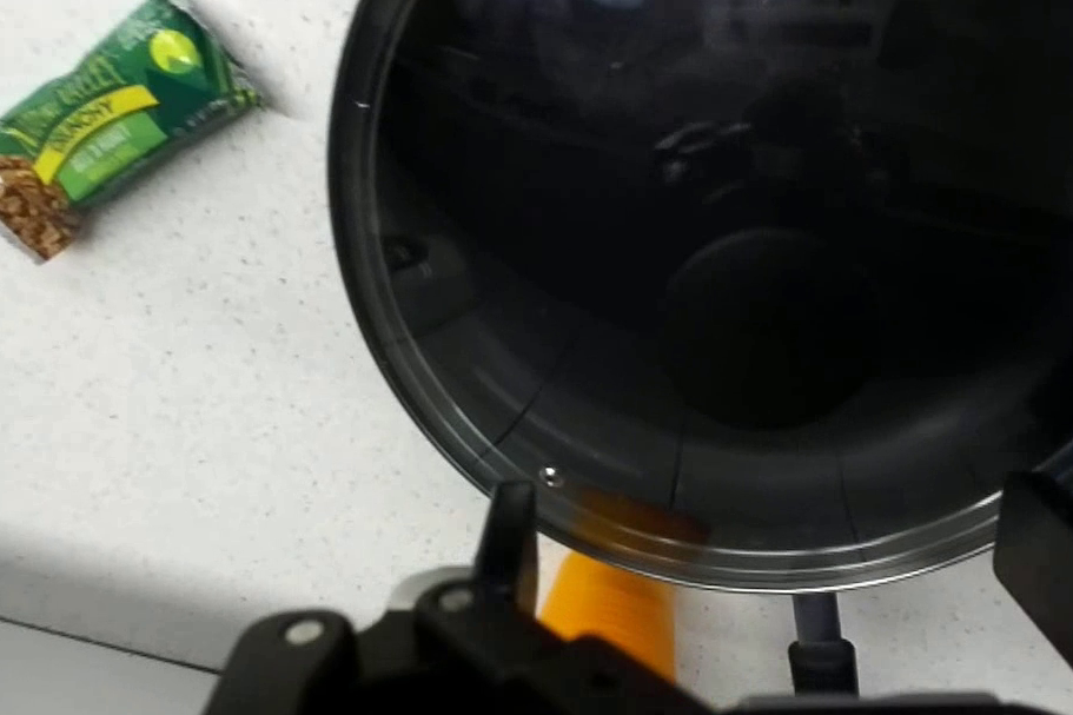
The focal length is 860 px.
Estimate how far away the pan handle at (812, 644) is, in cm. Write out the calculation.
True size ~ 2.5 cm
Opposite edges: (789, 644), (852, 644)
Size in the image = 852 - 789 = 63 px
Distance = focal length * true size / size in the image = 860 * 2.5 / 63 = 34.1 cm
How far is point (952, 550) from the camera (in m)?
0.317
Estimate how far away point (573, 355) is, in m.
0.351
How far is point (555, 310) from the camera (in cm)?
34.2
